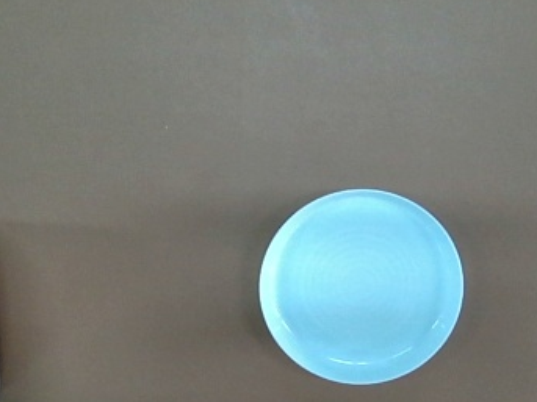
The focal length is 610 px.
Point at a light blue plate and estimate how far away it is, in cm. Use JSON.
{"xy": [362, 279], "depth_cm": 56.2}
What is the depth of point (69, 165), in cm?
55.3
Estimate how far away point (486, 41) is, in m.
0.511
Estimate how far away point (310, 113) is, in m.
0.532
